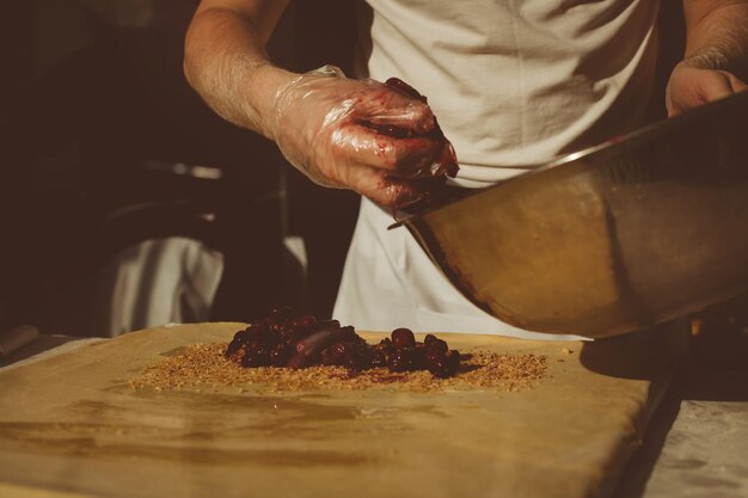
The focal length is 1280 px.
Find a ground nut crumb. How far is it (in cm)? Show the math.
Position in the image: (337, 379)
Edge pixels: (133, 379), (545, 375)
Size in the image = √((545 - 133)² + (379 - 375)²) = 412 px
Real size ≈ 33.5 cm
Depth = focal length · real size / size in the image = 1280 · 33.5 / 412 = 104.1 cm
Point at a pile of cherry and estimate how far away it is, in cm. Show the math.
Position in the image: (336, 346)
Edge pixels: (233, 339), (458, 358)
Size in the image = √((458 - 233)² + (358 - 339)²) = 226 px
Real size ≈ 18.9 cm
Depth = focal length · real size / size in the image = 1280 · 18.9 / 226 = 107.0 cm
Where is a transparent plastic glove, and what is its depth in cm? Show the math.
Position in the image: (362, 135)
Edge pixels: (276, 104), (455, 173)
Size in the image = √((455 - 276)² + (173 - 104)²) = 192 px
Real size ≈ 14.5 cm
Depth = focal length · real size / size in the image = 1280 · 14.5 / 192 = 96.7 cm
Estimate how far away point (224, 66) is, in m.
1.206
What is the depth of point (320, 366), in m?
1.067
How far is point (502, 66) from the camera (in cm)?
127.4
